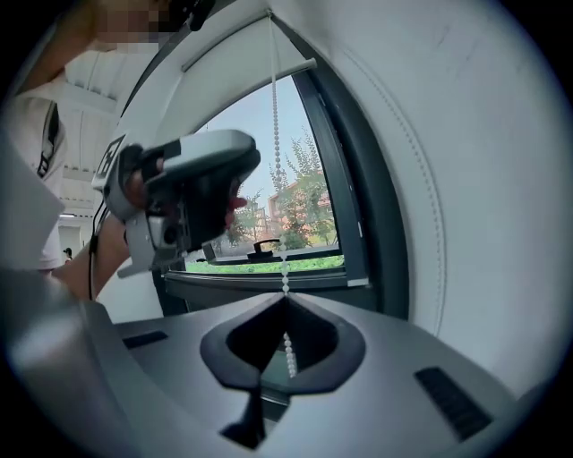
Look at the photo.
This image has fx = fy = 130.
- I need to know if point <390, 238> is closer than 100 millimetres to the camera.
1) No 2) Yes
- 1) No
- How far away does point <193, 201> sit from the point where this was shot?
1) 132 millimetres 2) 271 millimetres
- 1) 132 millimetres
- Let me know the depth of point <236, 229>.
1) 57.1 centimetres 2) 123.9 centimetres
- 1) 57.1 centimetres
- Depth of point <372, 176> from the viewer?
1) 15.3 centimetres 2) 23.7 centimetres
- 1) 15.3 centimetres
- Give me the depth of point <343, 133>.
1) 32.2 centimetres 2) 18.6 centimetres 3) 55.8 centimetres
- 2) 18.6 centimetres
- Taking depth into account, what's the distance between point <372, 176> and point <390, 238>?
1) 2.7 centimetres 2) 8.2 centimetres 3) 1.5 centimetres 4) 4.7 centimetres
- 2) 8.2 centimetres
